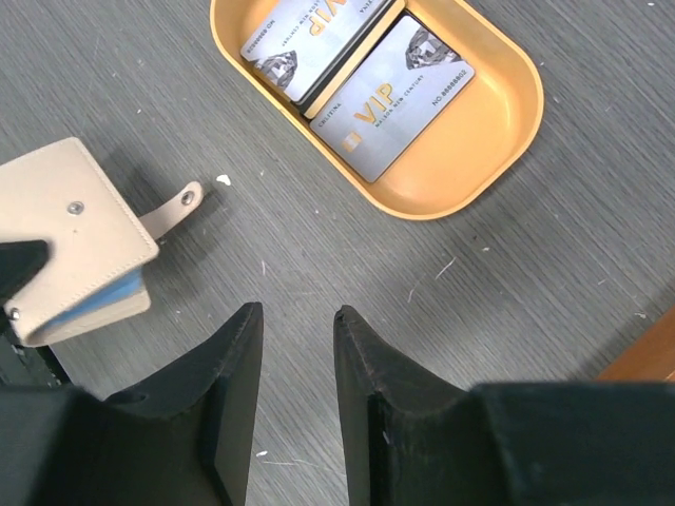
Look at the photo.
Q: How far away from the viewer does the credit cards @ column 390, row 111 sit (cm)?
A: 27.1
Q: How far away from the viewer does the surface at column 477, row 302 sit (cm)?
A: 27.0
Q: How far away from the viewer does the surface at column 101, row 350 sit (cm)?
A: 32.0
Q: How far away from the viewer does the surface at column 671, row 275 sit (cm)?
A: 25.1
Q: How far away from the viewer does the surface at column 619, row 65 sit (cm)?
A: 25.4
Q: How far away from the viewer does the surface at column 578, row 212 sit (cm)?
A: 25.9
